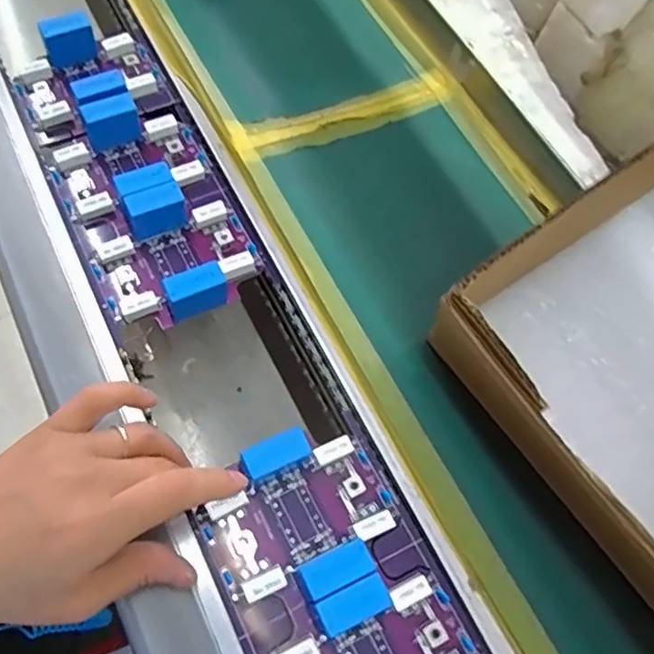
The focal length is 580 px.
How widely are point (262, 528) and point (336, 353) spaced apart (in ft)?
0.367

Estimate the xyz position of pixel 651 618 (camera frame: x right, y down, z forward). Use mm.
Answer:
(151, 140, 289)

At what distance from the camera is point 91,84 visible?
387mm

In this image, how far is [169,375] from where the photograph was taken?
1.445 feet

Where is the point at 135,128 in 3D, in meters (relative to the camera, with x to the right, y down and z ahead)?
(-0.137, -0.139, 0.399)

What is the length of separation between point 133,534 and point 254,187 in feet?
0.802

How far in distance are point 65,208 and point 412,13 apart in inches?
12.32

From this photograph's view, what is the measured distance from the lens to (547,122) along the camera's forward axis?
0.502 metres

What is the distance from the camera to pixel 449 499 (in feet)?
1.037

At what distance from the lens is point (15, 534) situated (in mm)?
217

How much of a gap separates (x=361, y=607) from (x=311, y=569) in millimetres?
29

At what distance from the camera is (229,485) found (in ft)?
0.866

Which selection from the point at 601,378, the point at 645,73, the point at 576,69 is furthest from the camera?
the point at 576,69

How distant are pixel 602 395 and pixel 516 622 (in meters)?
0.131

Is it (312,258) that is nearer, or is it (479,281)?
(479,281)

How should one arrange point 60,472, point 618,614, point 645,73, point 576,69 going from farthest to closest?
point 576,69
point 645,73
point 618,614
point 60,472

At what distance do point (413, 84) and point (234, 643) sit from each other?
40.4 cm

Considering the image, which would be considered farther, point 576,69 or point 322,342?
point 576,69

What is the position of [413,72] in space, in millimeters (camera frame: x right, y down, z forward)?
(63, -196, 472)

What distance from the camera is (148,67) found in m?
0.434

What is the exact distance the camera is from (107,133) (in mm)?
389

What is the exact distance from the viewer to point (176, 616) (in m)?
0.267

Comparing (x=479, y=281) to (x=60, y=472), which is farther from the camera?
(x=479, y=281)
